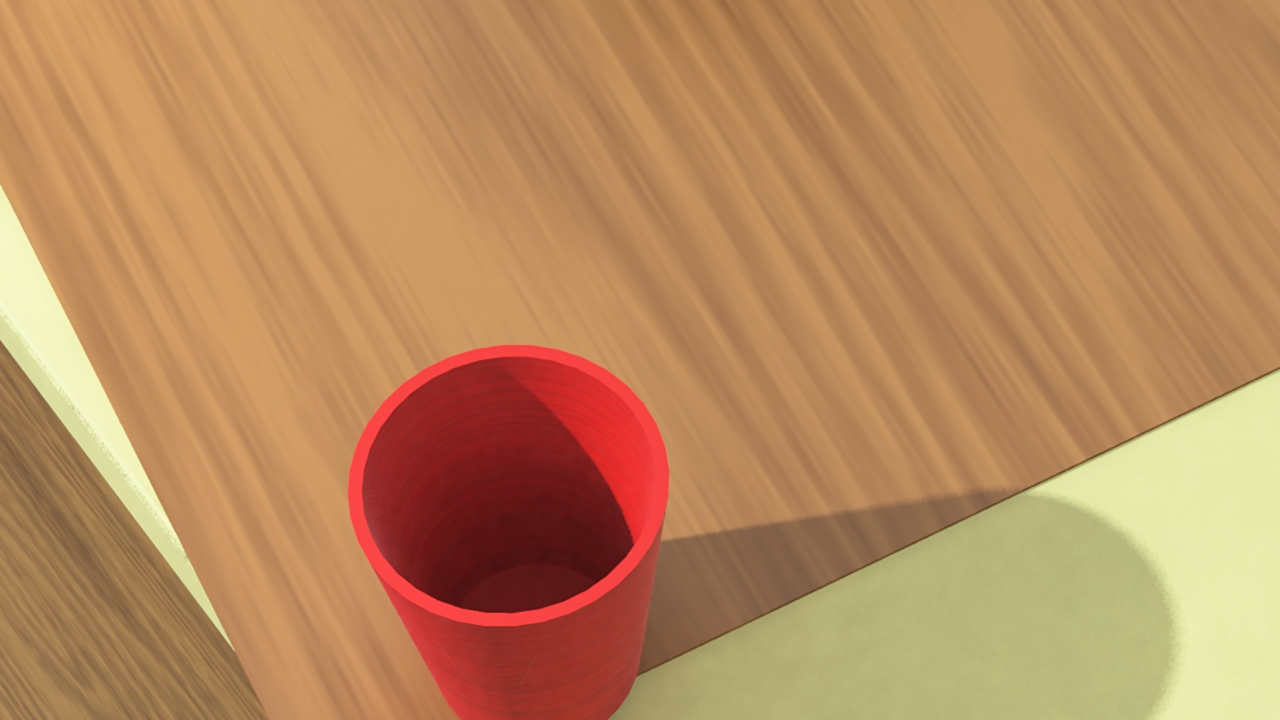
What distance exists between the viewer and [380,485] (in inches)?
31.11

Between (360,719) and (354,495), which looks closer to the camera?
(354,495)

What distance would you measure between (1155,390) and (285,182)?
0.22 meters

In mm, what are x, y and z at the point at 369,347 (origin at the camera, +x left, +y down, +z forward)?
(66, -3, 890)

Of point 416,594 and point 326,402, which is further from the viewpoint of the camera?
point 326,402

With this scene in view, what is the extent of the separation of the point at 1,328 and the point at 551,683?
0.665ft

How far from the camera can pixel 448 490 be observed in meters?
0.82

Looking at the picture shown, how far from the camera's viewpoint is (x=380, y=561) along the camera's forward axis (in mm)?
767

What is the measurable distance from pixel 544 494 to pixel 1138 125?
190 millimetres

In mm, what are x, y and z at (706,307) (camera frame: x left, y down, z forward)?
(-16, -13, 891)

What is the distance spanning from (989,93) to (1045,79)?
15mm

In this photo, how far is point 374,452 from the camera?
784 mm

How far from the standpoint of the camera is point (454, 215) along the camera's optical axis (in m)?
0.91

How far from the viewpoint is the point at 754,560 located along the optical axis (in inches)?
33.63

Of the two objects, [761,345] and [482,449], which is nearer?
[482,449]

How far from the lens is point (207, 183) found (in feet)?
3.01

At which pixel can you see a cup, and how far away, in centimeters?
[516,528], 84.1 centimeters

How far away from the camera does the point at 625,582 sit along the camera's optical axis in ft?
2.51
